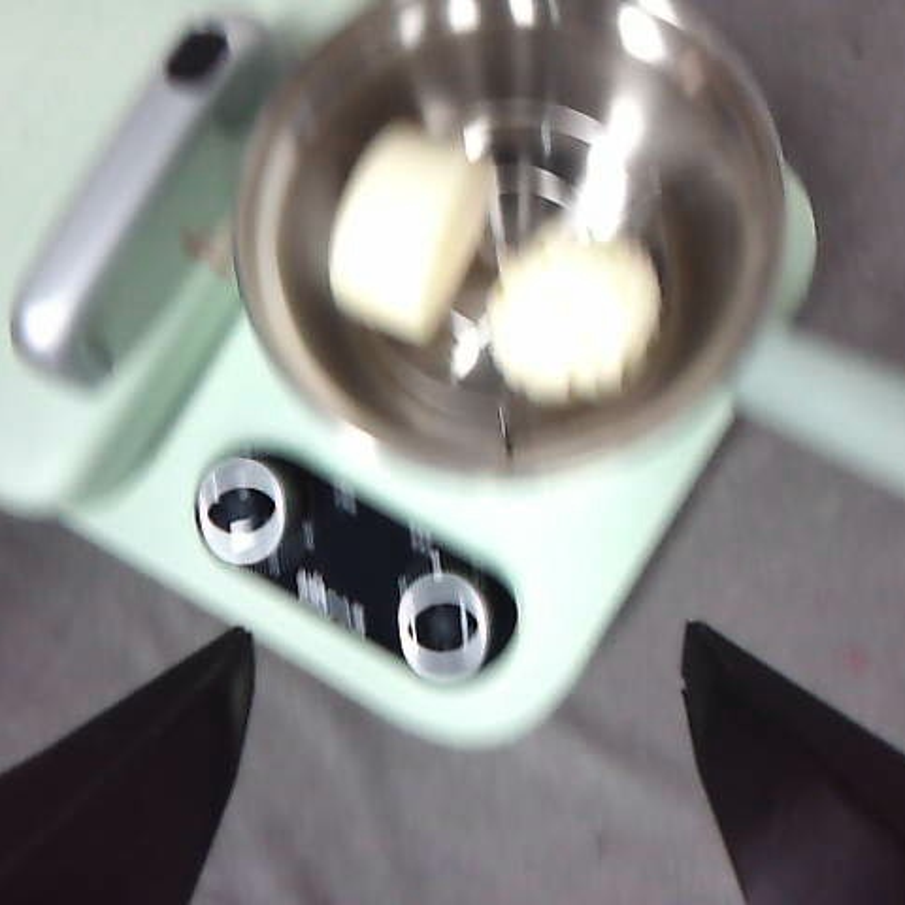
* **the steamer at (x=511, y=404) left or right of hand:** Right
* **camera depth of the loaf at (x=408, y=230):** 26.0 cm
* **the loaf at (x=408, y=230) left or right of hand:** Left
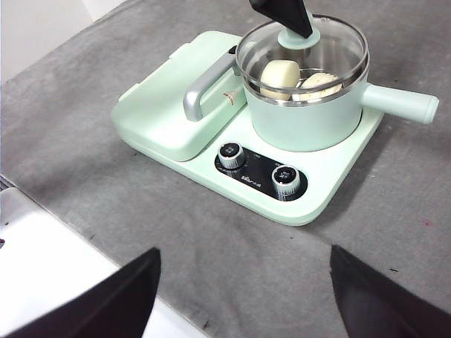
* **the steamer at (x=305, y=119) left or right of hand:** Right
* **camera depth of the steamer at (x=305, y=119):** 39.7 cm
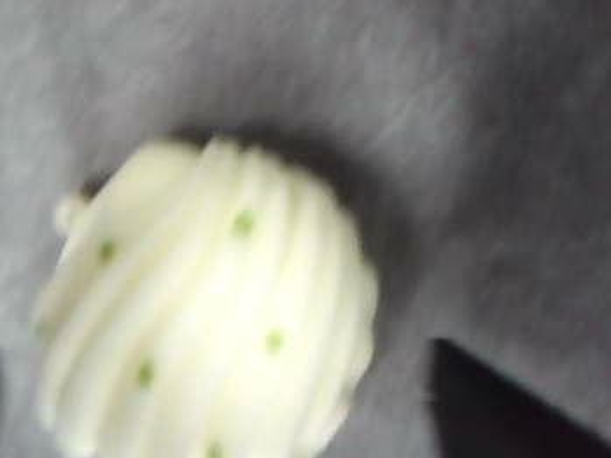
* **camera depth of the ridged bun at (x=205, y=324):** 10.9 cm
